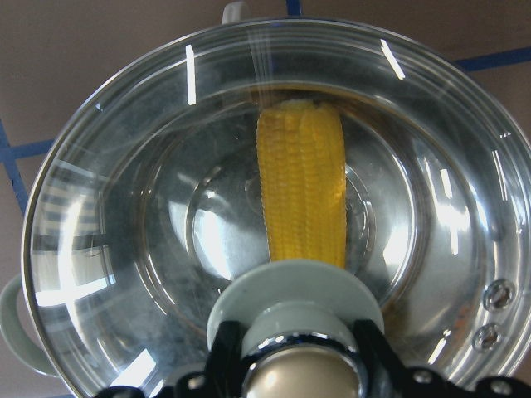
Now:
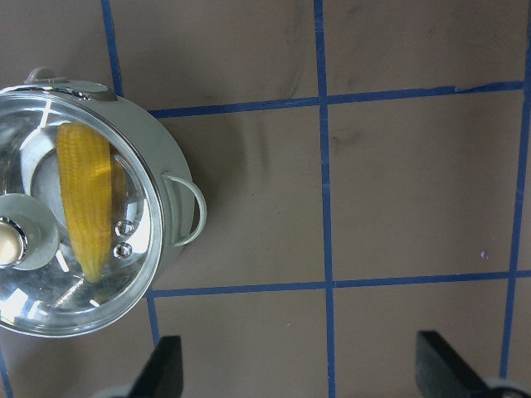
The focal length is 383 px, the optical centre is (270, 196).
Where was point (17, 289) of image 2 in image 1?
out of view
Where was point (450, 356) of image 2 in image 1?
on the gripper
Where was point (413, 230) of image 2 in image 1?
out of view
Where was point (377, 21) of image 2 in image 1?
out of view
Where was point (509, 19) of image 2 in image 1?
out of view
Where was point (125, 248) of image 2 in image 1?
hidden
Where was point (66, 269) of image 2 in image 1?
hidden
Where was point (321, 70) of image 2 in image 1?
out of view
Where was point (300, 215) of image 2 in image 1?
out of view
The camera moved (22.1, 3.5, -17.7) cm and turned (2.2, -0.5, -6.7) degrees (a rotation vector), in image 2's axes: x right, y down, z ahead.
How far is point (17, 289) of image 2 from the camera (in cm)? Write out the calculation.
In image 1: out of view, so can't triangulate
Depth ≈ 40.3 cm
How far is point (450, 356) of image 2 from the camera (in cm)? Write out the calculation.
In image 1: it moves with the camera, so can't triangulate
Depth ≈ 12.3 cm
